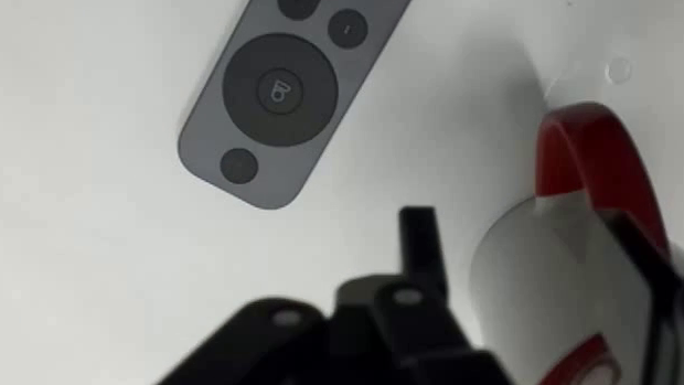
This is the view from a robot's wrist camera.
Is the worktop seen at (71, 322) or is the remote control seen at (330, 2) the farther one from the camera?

worktop

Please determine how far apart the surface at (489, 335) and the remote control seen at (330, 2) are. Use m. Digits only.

0.122

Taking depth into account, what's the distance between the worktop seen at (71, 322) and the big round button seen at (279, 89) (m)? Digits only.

0.122

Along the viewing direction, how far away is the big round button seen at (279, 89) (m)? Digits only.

0.279

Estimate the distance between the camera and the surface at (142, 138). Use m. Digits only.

0.288

